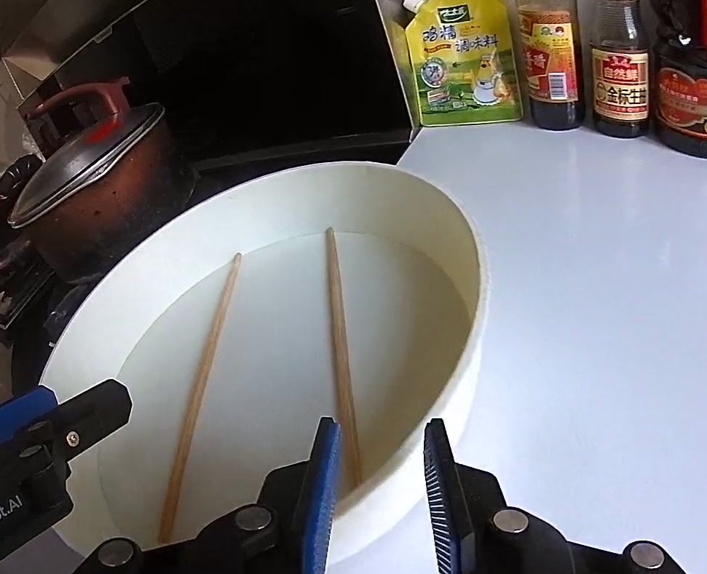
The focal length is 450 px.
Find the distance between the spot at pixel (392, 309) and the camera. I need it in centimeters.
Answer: I'd estimate 27.0 centimeters.
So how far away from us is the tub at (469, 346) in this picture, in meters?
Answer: I'd say 0.159 meters.
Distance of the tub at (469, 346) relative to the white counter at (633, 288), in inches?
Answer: Just about 6.8 inches.
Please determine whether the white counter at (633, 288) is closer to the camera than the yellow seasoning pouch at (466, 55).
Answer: Yes.
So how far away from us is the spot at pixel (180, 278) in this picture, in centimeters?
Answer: I'd estimate 35.5 centimeters.
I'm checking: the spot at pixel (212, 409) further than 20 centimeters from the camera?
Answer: Yes.
